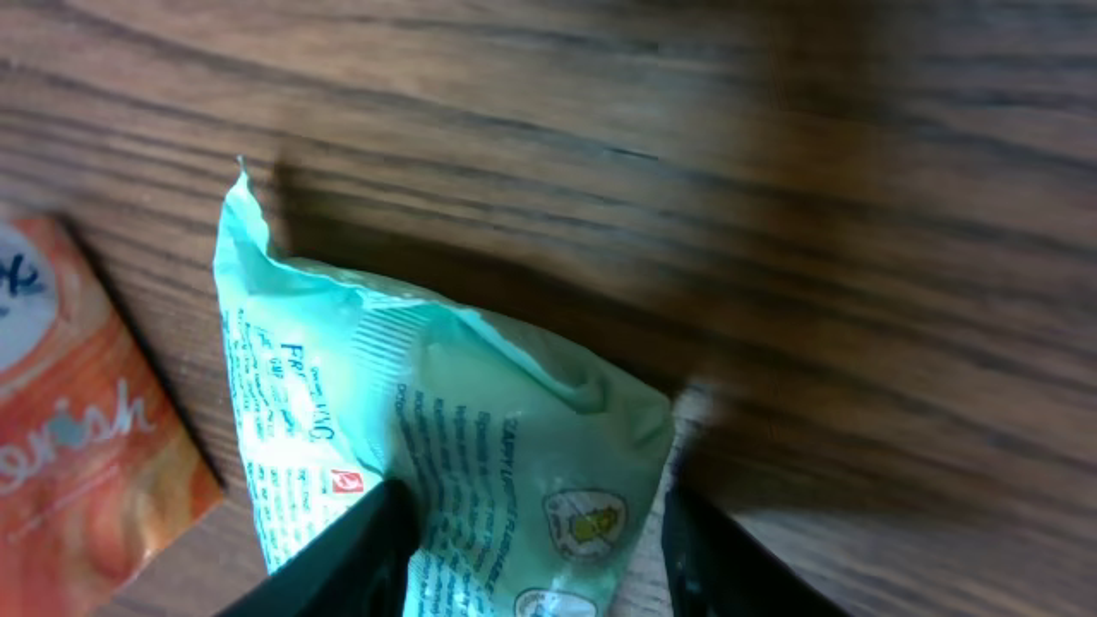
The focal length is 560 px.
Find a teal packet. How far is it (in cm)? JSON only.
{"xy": [398, 384], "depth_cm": 8.6}
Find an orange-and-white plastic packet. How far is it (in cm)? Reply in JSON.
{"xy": [108, 485], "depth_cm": 11.5}
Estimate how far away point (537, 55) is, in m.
0.08
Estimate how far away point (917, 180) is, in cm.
6.8
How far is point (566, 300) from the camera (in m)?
0.09
